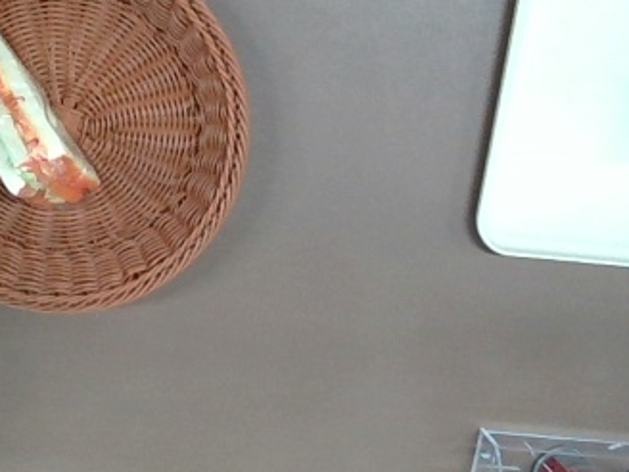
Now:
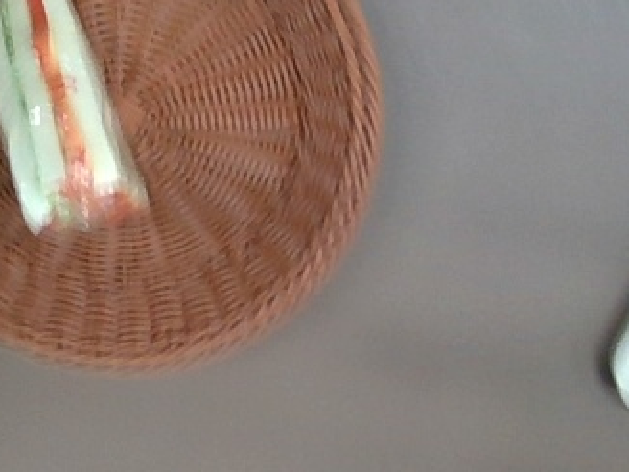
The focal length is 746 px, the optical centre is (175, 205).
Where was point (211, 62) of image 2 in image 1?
[121, 71]
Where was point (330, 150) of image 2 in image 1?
[218, 113]
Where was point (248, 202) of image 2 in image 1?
[172, 168]
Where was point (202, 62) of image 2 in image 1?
[114, 72]
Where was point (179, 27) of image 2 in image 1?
[92, 52]
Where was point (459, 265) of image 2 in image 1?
[340, 178]
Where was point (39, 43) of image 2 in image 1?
out of view
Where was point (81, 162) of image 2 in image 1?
[37, 146]
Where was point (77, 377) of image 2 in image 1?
[80, 333]
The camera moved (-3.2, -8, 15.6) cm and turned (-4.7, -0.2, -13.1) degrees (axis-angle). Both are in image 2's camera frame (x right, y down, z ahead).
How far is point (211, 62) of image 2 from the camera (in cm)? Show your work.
Same point in image 1: (121, 71)
Lens distortion: small
Without the rotation = (121, 71) rotated by (4.7, 0.2, 13.1) degrees = (162, -1)
Shift in y = -1 - 62 = -63 px
Pixels from centre = -1 - 205 = -206 px
Depth = (focal length · move down - pixels from centre · move ahead) / shift = (746 · (-8) - (-206) · 15.6) / (-63) = (-5968 - (-3213.6)) / (-63) = -2754.4 / (-63) = 43.7 cm
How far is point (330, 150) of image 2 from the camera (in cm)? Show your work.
Same point in image 1: (218, 113)
Lens distortion: small
Without the rotation = (218, 113) rotated by (4.7, 0.2, 13.1) degrees = (248, 63)
Shift in y = 63 - 150 = -87 px
Pixels from centre = 63 - 205 = -142 px
Depth = (focal length · move down - pixels from centre · move ahead) / shift = (746 · (-8) - (-142) · 15.6) / (-87) = (-5968 - (-2215.2)) / (-87) = -3752.8 / (-87) = 43.1 cm
